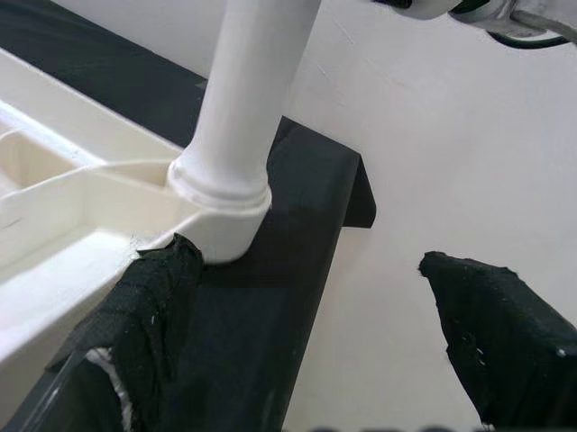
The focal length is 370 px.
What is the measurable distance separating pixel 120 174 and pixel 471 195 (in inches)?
17.08

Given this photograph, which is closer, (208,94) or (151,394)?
(151,394)

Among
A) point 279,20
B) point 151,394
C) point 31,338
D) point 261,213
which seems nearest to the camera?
point 151,394

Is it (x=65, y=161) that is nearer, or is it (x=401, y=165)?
(x=65, y=161)

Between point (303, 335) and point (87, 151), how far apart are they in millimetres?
175

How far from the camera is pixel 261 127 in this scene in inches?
8.07

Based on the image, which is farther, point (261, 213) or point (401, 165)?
point (401, 165)

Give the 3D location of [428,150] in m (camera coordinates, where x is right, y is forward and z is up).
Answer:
(0.177, 0.475, 0.083)

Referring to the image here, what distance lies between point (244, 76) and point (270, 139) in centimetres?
4.2

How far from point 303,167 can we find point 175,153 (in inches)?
6.90

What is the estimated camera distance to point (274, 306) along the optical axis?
0.223 metres

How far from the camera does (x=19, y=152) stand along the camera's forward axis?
0.223 m

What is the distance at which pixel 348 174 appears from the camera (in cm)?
43.1

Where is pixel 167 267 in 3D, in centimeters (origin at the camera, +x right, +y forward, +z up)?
(-2.8, 8.2, -1.2)

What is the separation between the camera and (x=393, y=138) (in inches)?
18.85

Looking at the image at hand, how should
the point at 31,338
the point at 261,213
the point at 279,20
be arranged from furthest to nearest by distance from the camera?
the point at 261,213, the point at 279,20, the point at 31,338

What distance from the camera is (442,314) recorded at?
0.313ft

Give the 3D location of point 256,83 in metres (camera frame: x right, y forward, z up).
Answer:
(-0.018, 0.189, 0.068)

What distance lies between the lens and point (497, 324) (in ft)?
0.241

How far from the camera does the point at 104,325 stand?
0.204 ft

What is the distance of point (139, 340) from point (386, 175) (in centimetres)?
46.7

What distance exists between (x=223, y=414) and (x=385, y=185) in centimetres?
40.0

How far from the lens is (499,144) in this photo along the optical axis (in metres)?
0.451
